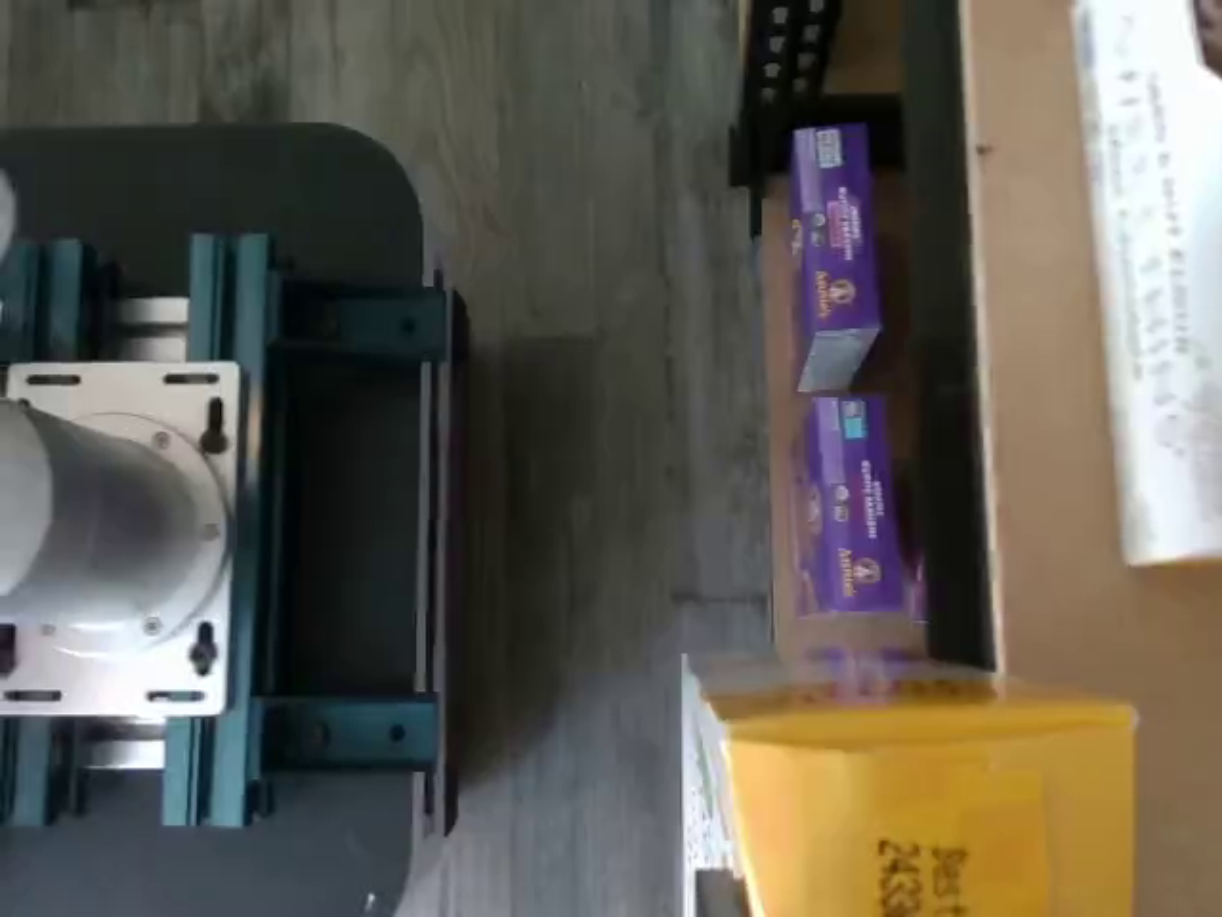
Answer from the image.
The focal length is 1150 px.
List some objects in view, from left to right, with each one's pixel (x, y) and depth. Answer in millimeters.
1. purple box: [837, 306]; 754 mm
2. purple box: [846, 535]; 731 mm

